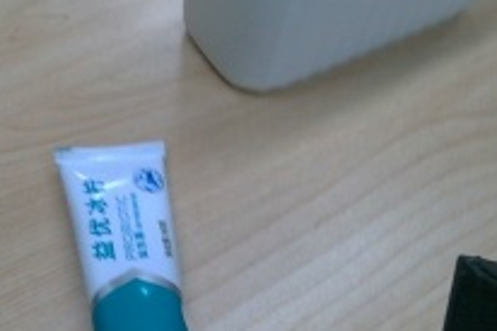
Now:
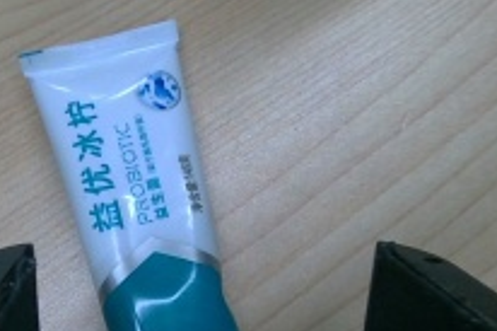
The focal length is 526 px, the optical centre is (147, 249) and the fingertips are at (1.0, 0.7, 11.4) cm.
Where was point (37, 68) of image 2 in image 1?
[65, 159]
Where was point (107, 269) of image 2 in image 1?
[99, 285]
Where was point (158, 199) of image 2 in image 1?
[141, 245]
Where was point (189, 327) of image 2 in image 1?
[156, 329]
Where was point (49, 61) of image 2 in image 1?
[74, 156]
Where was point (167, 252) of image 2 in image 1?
[145, 279]
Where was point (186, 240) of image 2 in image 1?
[160, 274]
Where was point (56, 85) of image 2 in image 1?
[77, 171]
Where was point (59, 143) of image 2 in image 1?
[74, 203]
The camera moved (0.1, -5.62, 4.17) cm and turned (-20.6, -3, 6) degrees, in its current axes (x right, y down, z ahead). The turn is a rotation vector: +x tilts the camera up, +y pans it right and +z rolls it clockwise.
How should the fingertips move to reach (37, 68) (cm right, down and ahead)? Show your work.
Match in image 1: (65, 159)
Lens distortion: small
Without the rotation = (65, 159) rotated by (20.6, 3, -6) degrees = (63, -47)
Parallax in y = -47 − 68 = -115 px
Pixels from centre = -47 − 249 = -296 px
Depth = (focal length × move down − pixels from centre × move ahead) ÷ parallax = (526 × (-5.62) − (-296) × 4.17) ÷ (-115) = (-2956.12 − (-1234.32)) ÷ (-115) = -1721.8 ÷ (-115) = 15.0 cm
Right of the camera = (x − centre x) × depth ÷ focal length = (37 − 147) × 15.0 ÷ 526 = -3.1 cm
Down from the camera = (y − centre y) × depth ÷ focal length = (68 − 249) × 15.0 ÷ 526 = -5.2 cm
Offset = (right, down, depth) − fingertips = (-3.1, -5.2, 15.0) − (1.0, 0.7, 11.4) = (-4.1, -5.9, 3.6) cm
Would closing now pinch that exact spot? no
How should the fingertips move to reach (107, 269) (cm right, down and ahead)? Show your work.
Match in image 1: (99, 285)
Lens distortion: small
Without the rotation = (99, 285) rotated by (20.6, 3, -6) degrees = (119, 96)
Parallax in y = 96 − 269 = -173 px
Pixels from centre = 96 − 249 = -153 px
Depth = (focal length × move down − pixels from centre × move ahead) ÷ parallax = (526 × (-5.62) − (-153) × 4.17) ÷ (-173) = (-2956.12 − (-638.01)) ÷ (-173) = -2318.11 ÷ (-173) = 13.4 cm
Right of the camera = (x − centre x) × depth ÷ focal length = (107 − 147) × 13.4 ÷ 526 = -1.0 cm
Down from the camera = (y − centre y) × depth ÷ focal length = (269 − 249) × 13.4 ÷ 526 = 0.5 cm
Offset = (right, down, depth) − fingertips = (-1.0, 0.5, 13.4) − (1.0, 0.7, 11.4) = (-2.0, -0.2, 2.0) cm
Would closing now pinch that exact spot? no
